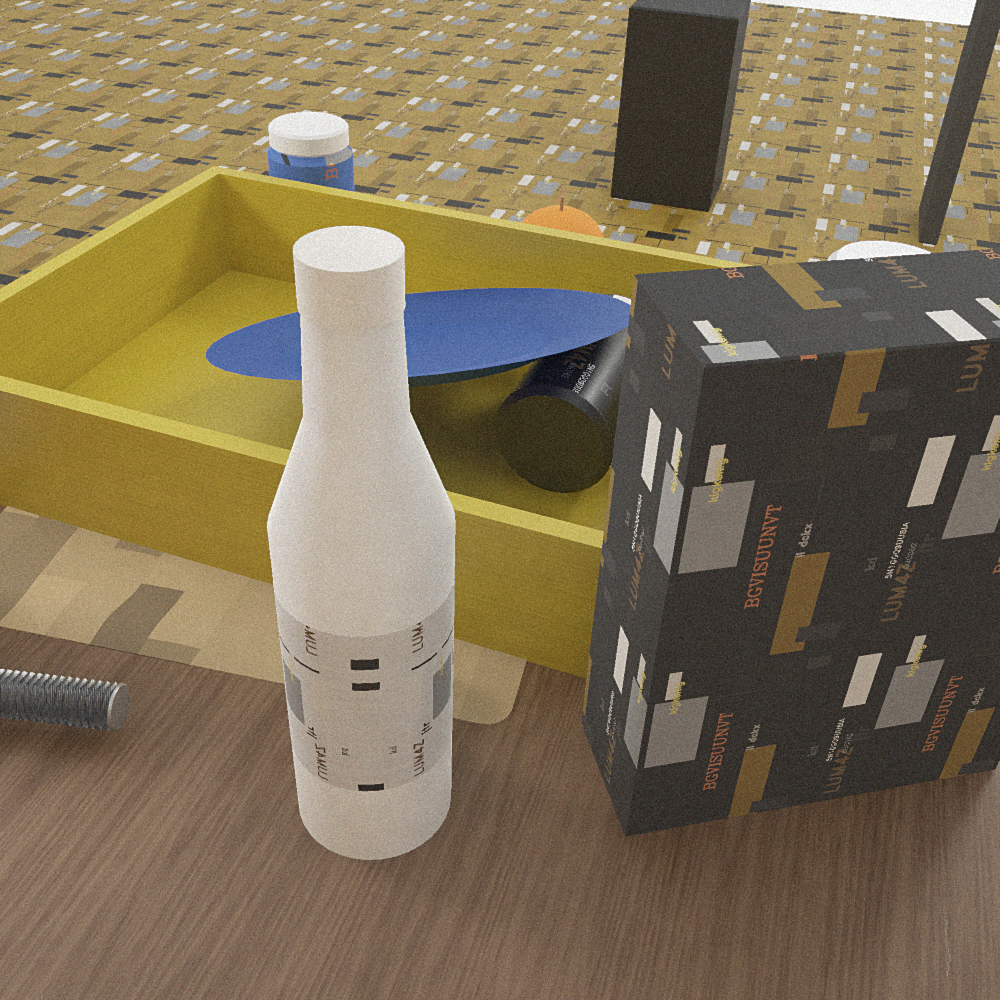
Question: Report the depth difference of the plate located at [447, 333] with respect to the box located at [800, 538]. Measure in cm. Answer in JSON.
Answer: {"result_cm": 29.1}

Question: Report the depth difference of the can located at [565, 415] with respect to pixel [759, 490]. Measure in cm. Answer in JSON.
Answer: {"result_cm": 23.1}

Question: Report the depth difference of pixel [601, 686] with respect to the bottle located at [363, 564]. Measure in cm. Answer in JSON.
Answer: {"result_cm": 10.4}

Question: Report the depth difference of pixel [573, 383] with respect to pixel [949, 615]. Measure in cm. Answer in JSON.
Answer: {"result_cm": 17.4}

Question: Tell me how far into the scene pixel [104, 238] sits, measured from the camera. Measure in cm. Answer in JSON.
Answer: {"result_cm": 67.0}

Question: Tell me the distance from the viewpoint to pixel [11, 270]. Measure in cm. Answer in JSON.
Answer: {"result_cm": 232.1}

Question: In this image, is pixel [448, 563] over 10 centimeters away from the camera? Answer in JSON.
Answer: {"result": true}

